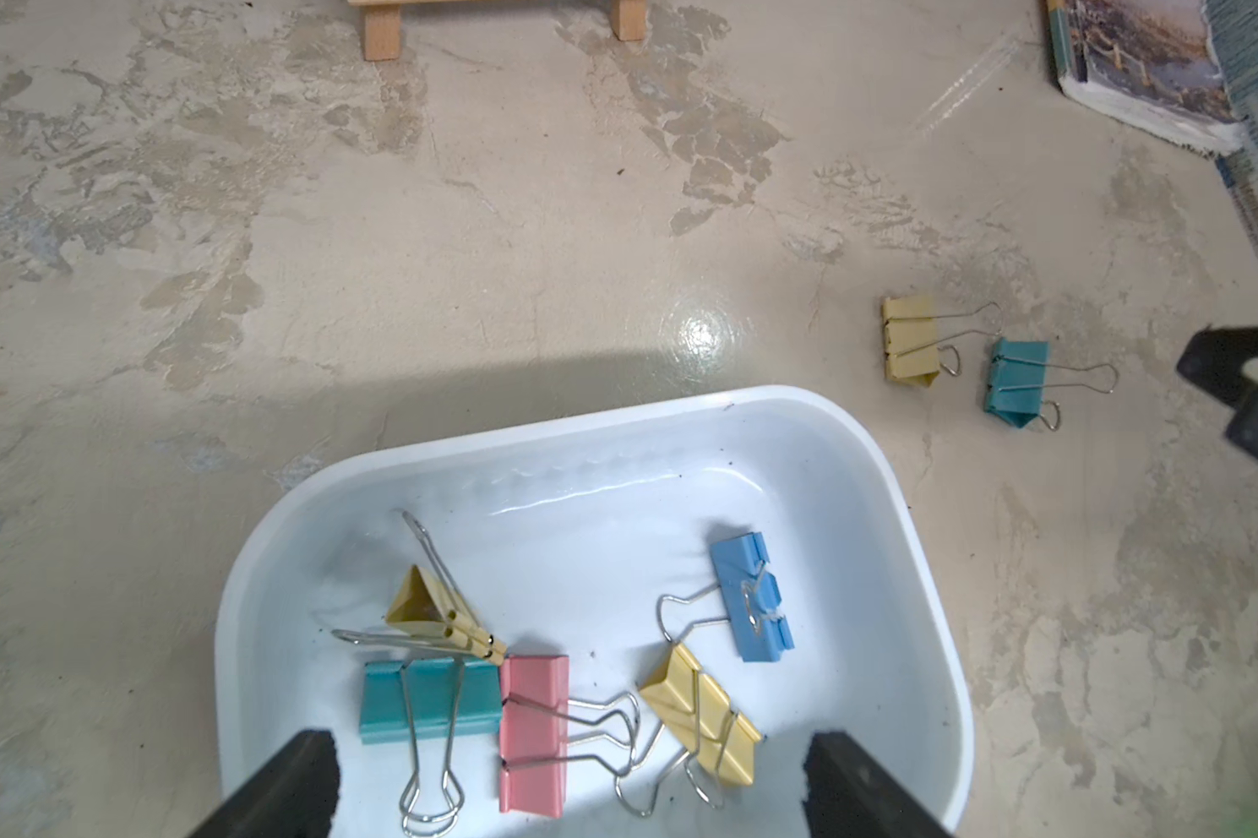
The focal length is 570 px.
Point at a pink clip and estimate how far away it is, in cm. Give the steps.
Pixel: (533, 675)
Edge pixels: (499, 736), (566, 736)
Size in the image = 566 - 499 = 67 px
Actual size: about 2.6 cm
Distance from the camera = focal length * actual size / size in the image = 570 * 2.6 / 67 = 22.1 cm
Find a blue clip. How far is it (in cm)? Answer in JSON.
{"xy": [748, 584], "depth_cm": 25.0}
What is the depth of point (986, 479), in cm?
34.0
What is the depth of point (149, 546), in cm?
22.5
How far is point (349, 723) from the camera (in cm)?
21.2
